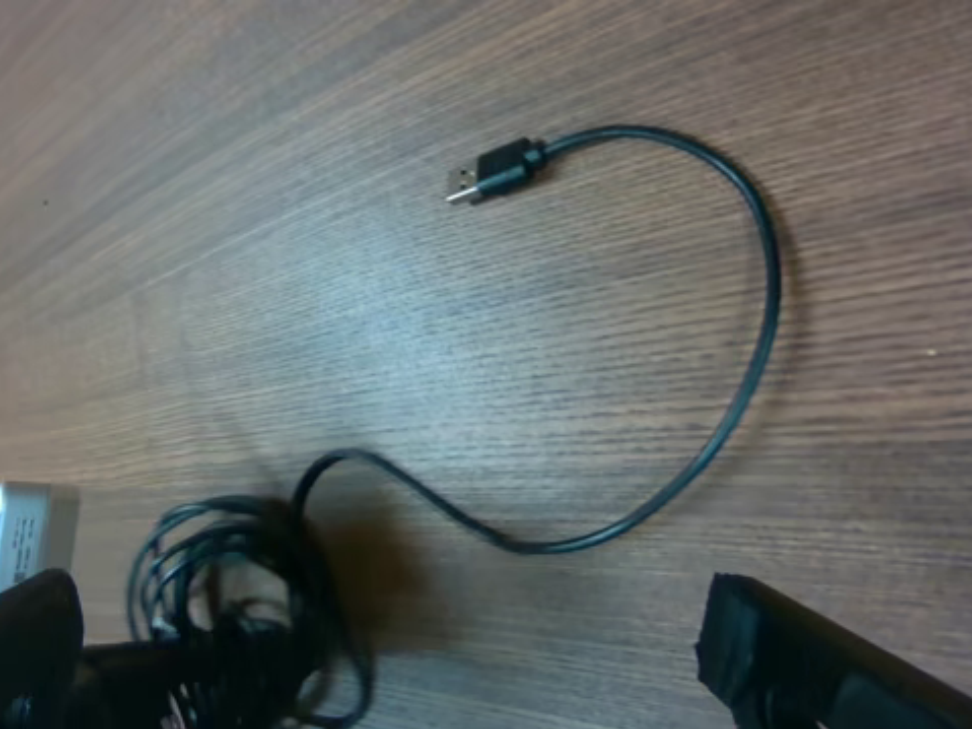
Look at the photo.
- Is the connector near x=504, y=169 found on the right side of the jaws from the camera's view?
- Yes
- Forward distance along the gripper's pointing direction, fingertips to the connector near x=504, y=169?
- That'd be 5.6 in.
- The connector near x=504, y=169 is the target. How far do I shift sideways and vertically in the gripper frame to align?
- It's 1.2 in right and 1.6 in up in the gripper's frame.
